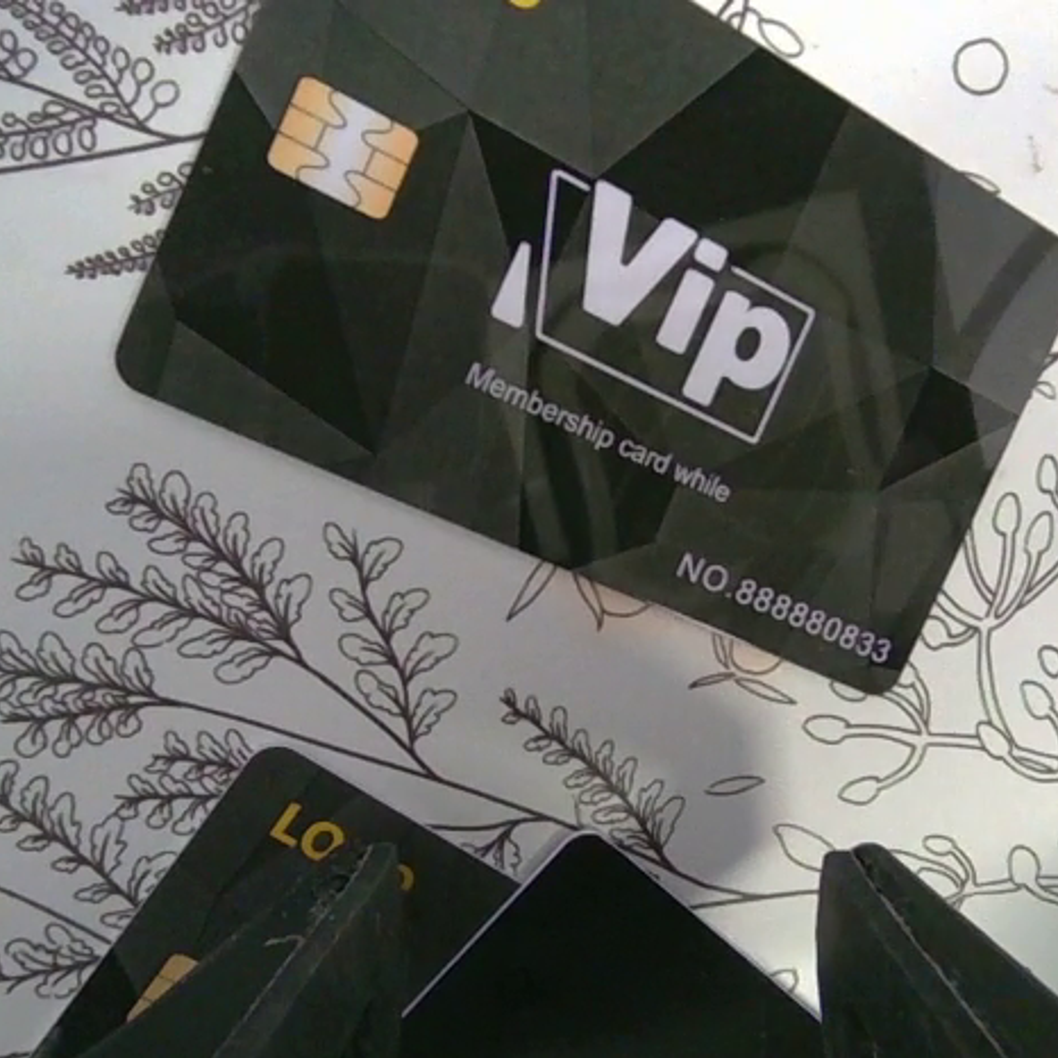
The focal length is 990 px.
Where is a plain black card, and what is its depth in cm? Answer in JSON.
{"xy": [595, 997], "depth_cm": 10.7}
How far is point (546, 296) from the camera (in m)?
0.093
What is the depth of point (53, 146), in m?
0.080
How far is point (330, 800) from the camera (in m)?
0.096
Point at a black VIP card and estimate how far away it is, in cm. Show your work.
Pixel: (568, 282)
Edge pixels: (215, 114), (1002, 440)
Span in the image = sqrt((1002 - 215)^2 + (440 - 114)^2) = 852 px
Real span ≈ 8.5 cm
Distance from the camera = focal length * real span / span in the image = 990 * 8.5 / 852 = 9.9 cm
